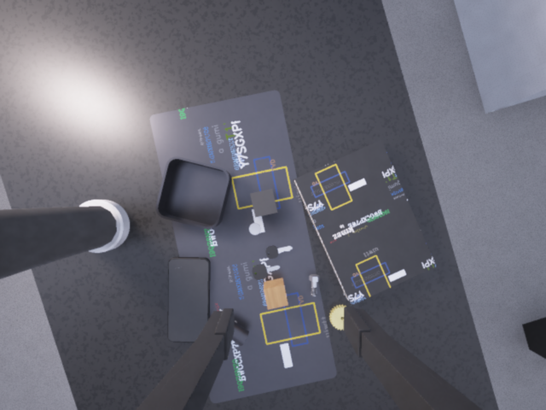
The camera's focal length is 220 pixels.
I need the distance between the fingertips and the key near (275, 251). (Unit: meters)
roughly 0.272 meters
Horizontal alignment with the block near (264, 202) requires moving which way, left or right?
left
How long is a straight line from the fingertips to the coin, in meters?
roughly 0.276 meters
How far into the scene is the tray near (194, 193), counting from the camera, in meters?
roughly 0.396 meters
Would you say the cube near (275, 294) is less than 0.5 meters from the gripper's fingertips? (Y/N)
Y
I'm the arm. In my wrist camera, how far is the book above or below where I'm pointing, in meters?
up 0.020 meters
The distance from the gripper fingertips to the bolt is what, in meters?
roughly 0.281 meters
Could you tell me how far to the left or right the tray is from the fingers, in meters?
left 0.142 meters
